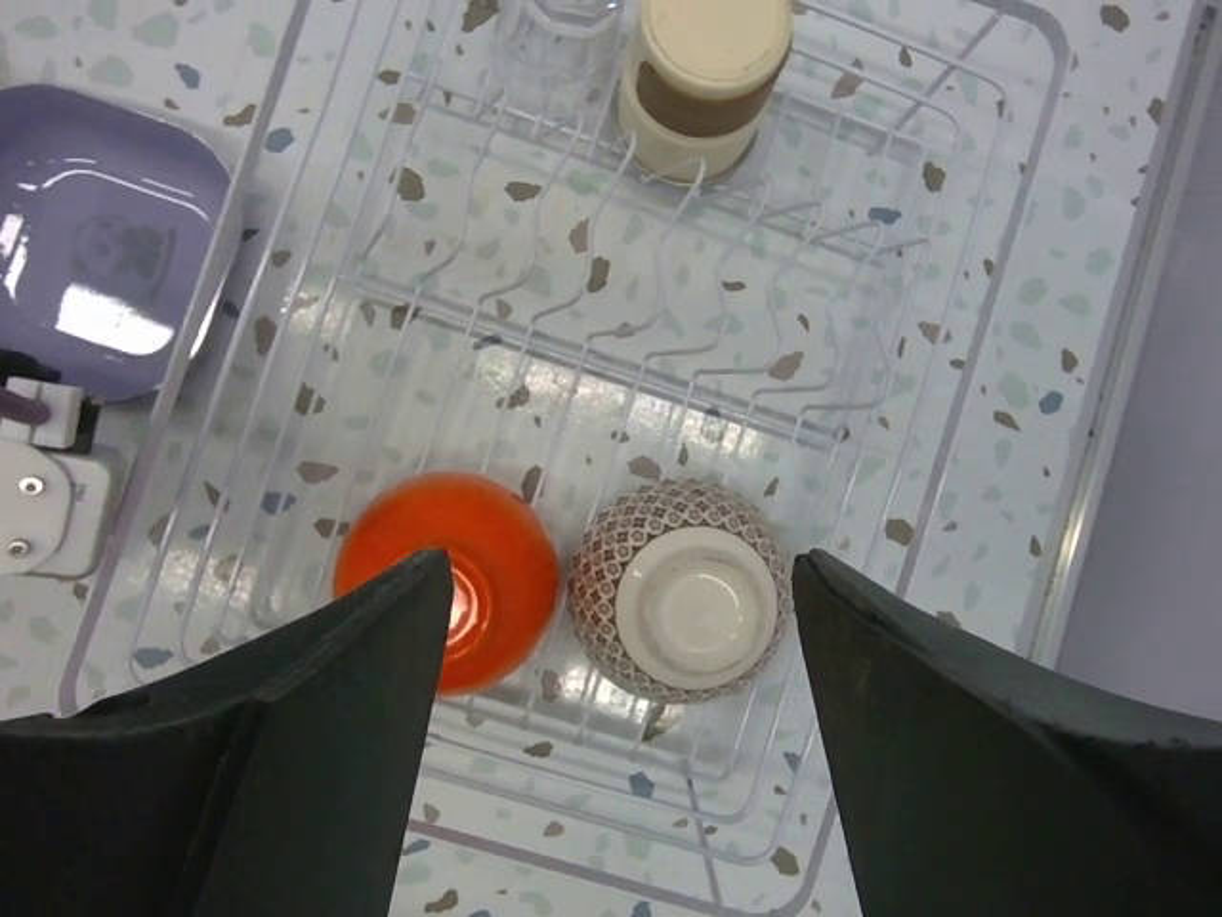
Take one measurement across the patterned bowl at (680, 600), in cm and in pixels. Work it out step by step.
Physical size ≈ 10.6 cm
Opposite edges: (680, 480), (680, 702)
Size in the image = 702 - 480 = 222 px
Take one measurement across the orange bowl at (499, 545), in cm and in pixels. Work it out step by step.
Physical size ≈ 10.1 cm
Opposite edges: (377, 498), (534, 646)
Size in the image = sqrt((534 - 377)^2 + (646 - 498)^2) = 216 px
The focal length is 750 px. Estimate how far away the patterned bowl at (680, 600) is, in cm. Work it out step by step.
Distance = focal length * physical size / size in the image = 750 * 10.6 / 222 = 35.8 cm
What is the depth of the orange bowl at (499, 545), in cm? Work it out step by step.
Distance = focal length * physical size / size in the image = 750 * 10.1 / 216 = 35.1 cm
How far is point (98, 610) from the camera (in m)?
0.39
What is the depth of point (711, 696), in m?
0.35
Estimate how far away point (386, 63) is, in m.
0.40
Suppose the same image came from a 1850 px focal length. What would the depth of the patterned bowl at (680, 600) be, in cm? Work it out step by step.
Distance = focal length * physical size / size in the image = 1850 * 10.6 / 222 = 88.3 cm
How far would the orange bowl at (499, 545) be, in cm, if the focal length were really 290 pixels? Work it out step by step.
Distance = focal length * physical size / size in the image = 290 * 10.1 / 216 = 13.6 cm
